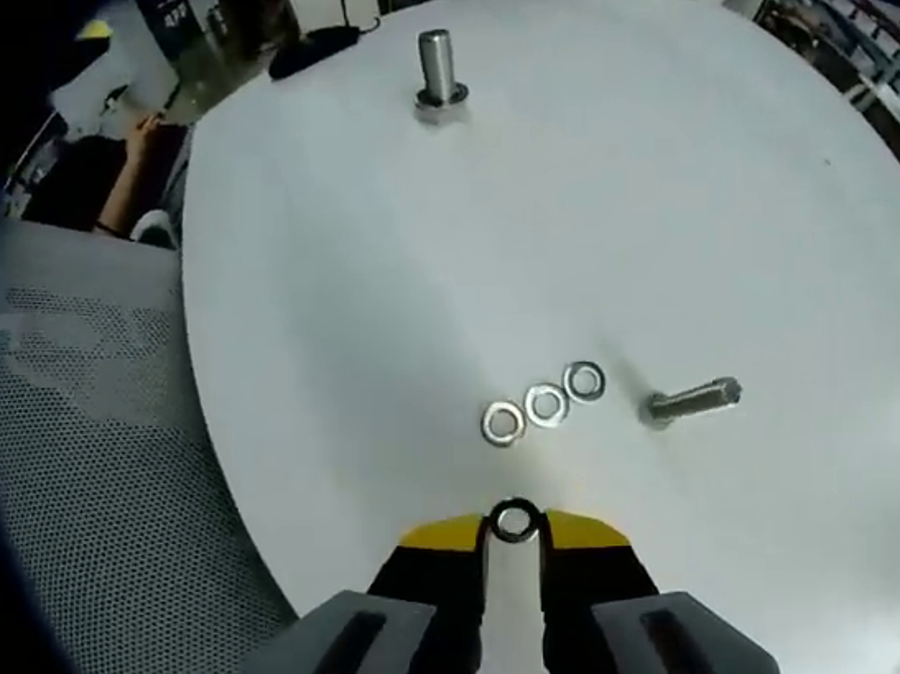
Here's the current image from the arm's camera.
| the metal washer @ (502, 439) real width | 1.9 centimetres |
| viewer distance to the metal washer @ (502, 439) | 14.5 centimetres |
